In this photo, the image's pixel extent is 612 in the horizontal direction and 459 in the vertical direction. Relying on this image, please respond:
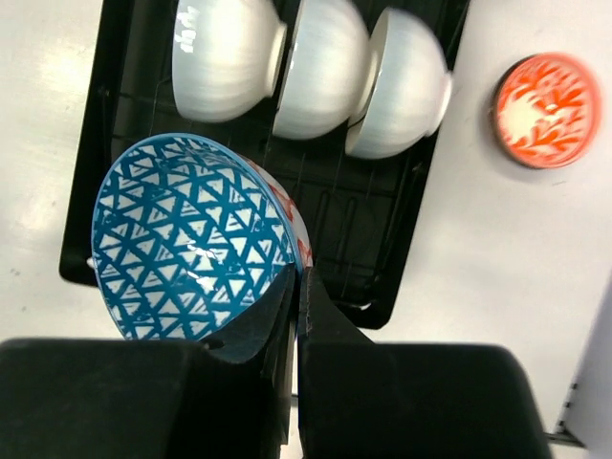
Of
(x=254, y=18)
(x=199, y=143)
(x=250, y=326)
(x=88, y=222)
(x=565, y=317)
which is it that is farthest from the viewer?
(x=565, y=317)

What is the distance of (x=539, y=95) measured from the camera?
0.420 metres

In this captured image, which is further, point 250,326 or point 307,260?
point 307,260

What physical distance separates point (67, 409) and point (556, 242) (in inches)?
22.24

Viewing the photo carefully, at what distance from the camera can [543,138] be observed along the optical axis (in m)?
0.425

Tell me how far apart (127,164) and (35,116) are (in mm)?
292

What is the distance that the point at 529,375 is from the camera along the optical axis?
1.675 feet

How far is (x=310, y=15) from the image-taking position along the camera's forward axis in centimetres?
24.7

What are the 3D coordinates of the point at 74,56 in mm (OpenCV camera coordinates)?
(-238, -170, 370)

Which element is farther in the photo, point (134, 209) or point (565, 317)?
point (565, 317)

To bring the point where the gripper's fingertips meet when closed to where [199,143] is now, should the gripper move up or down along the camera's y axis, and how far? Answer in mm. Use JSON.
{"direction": "up", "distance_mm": 52}

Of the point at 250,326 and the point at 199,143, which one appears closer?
the point at 250,326

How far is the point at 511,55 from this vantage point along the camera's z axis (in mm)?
436

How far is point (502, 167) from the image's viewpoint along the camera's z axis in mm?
457

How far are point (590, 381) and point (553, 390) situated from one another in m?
0.065

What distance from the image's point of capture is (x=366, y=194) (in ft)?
1.330

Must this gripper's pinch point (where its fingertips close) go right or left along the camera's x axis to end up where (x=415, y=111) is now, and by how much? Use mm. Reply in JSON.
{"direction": "right", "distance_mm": 81}

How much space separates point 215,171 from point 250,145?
8.05 inches

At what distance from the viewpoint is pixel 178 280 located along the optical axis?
20.8cm

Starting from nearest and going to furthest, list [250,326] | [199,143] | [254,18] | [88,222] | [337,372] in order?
[337,372] → [250,326] → [199,143] → [254,18] → [88,222]

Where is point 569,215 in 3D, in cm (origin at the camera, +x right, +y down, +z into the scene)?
(33.1, -1.6, 48.2)

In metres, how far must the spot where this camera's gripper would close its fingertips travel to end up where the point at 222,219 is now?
0.075

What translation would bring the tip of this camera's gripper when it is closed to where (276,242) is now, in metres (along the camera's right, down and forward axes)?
(-0.013, -0.011, 0.045)

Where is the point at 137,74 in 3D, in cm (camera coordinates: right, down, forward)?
(-16.4, -14.3, 34.7)

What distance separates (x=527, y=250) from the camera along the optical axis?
18.91 inches

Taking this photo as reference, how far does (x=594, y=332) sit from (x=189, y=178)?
58.5cm

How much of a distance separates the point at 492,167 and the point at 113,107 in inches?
16.31
